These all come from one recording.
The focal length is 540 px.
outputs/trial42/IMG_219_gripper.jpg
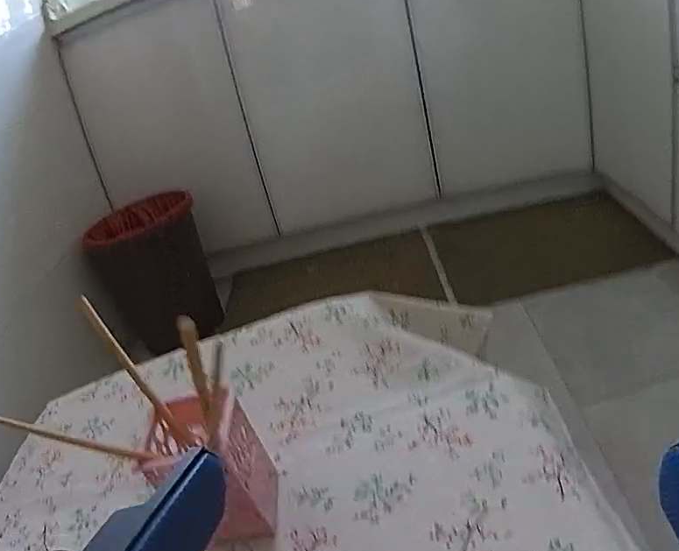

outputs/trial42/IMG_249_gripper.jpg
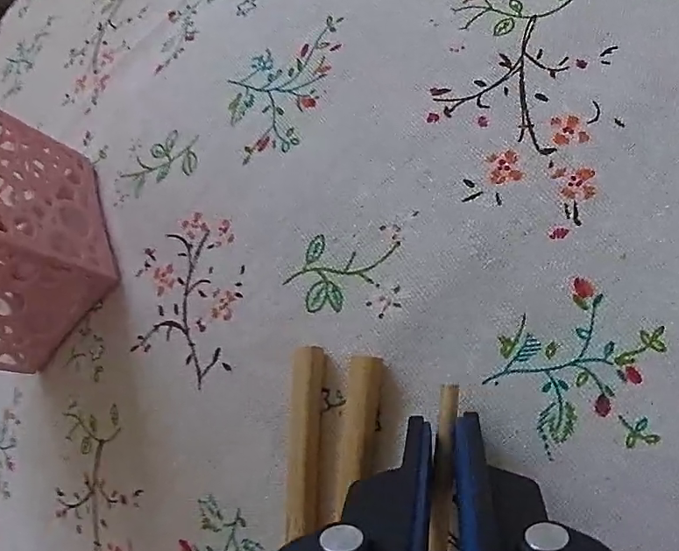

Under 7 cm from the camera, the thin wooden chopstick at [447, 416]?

No.

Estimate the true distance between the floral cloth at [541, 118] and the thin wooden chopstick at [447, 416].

Roughly 8.2 cm.

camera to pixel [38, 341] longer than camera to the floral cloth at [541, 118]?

Yes.

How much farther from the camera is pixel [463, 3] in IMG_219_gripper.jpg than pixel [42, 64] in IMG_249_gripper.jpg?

79.7 cm.

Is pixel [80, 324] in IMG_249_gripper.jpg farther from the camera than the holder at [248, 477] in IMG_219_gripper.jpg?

No.

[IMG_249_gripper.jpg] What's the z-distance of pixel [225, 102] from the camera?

Roughly 18.7 cm.

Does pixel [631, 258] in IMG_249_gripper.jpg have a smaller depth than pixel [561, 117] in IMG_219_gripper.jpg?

Yes.

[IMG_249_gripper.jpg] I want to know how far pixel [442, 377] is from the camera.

Roughly 12.9 cm.

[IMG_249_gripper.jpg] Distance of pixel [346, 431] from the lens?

Roughly 13.1 cm.

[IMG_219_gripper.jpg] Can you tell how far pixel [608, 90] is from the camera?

Roughly 104.2 cm.

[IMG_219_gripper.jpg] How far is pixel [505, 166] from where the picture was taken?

Roughly 125.8 cm.

